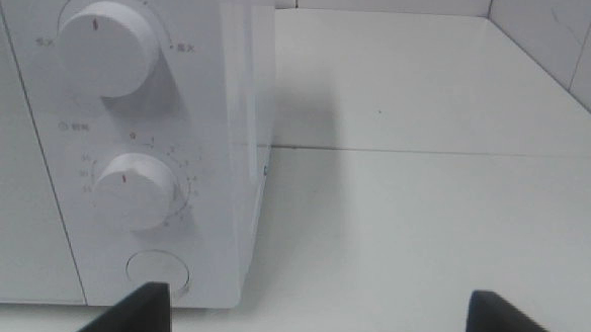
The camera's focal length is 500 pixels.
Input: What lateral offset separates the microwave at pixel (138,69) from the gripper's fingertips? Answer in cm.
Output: left: 7.7 cm
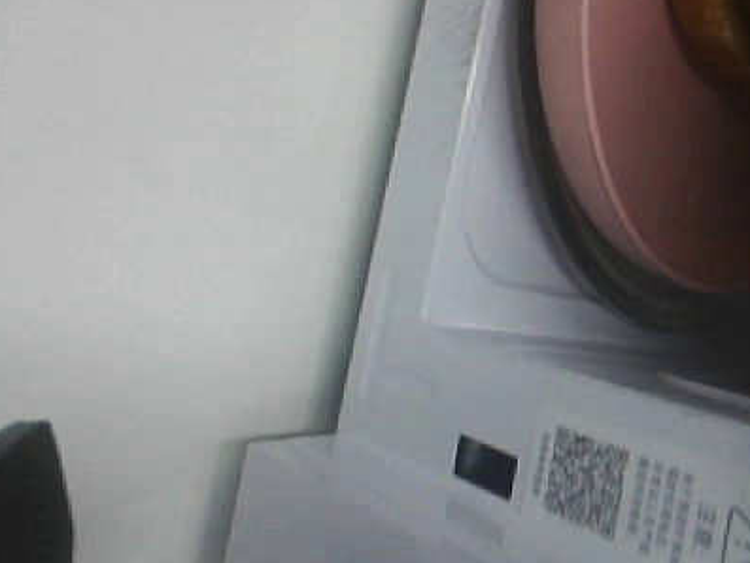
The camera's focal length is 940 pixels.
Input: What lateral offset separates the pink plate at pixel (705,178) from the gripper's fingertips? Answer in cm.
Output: right: 11.5 cm
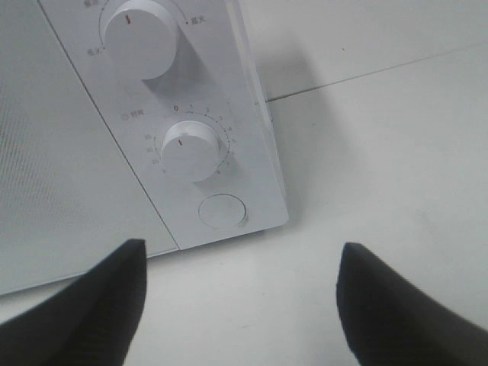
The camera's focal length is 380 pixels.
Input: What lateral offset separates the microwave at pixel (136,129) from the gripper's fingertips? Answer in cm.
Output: left: 6.7 cm
